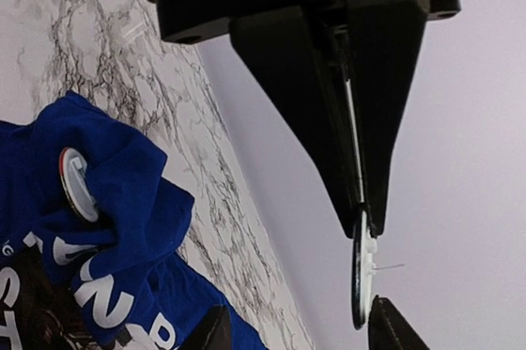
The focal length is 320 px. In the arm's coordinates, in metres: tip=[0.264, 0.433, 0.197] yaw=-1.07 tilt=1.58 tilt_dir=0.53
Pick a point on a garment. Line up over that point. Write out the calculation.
Garment: pixel (136, 236)
Where the gripper would land: (296, 319)
Error right in the picture ≈ -0.031 m
Error up in the picture ≈ 0.040 m
Picture right, in the arm's axes = (cos(yaw), sin(yaw)) = (cos(-1.07), sin(-1.07)) = (0.480, -0.877)
Picture up, in the arm's axes = (-sin(yaw), cos(yaw)) = (0.877, 0.480)
Move = error right × picture right + error up × picture up = -0.031 × (0.480, -0.877) + 0.040 × (0.877, 0.480) = (0.020, 0.046) m
Target = tip + move = (0.264, 0.433) + (0.020, 0.046) = (0.284, 0.479) m
Length of the move = √(0.020² + 0.046²) = 0.050 m
Already lined up (within 0.02 m)? 0.050 ≥ 0.02, so no
